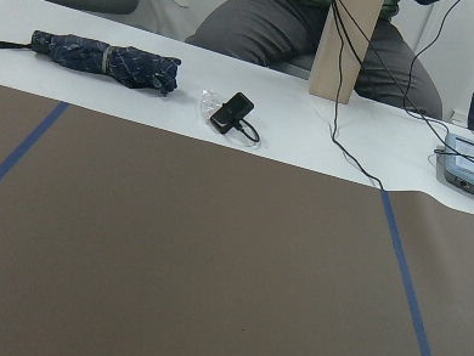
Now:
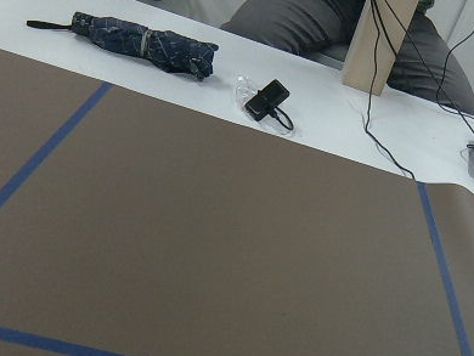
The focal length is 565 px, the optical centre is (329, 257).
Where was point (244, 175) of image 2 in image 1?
[204, 191]
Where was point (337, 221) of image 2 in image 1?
[298, 233]
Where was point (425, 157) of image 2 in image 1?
[393, 164]
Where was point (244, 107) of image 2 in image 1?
[209, 120]
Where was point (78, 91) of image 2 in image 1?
[34, 112]
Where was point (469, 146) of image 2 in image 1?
[436, 151]
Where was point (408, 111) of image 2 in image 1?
[375, 118]
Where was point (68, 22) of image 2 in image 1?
[28, 41]
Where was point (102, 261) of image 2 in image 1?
[55, 285]
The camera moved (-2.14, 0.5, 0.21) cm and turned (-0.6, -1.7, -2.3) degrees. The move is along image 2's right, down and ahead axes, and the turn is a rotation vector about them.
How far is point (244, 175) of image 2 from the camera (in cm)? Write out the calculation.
Match in image 1: (204, 191)
Lens distortion: small
Corrected for the turn = (204, 191) rotated by (0.6, 1.7, 2.3) degrees = (224, 181)
Disparity in x = 224 - 244 = -20 px
Pixels from centre = 224 - 329 = -105 px
Depth = (focal length * move right - pixels from centre * move ahead) / disparity = (565 * (-2.14) - (-105) * 0.21) / (-20) = (-1209.1 - (-22.05)) / (-20) = -1187.05 / (-20) = 59.4 cm
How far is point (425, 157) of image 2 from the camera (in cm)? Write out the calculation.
Match in image 1: (393, 164)
Lens distortion: small
Corrected for the turn = (393, 164) rotated by (0.6, 1.7, 2.3) degrees = (414, 161)
Disparity in x = 414 - 425 = -11 px
Pixels from centre = 414 - 329 = 85 px
Depth = (focal length * move right - pixels from centre * move ahead) / disparity = (565 * (-2.14) - 85 * 0.21) / (-11) = (-1209.1 - 17.85) / (-11) = -1226.95 / (-11) = 111.5 cm
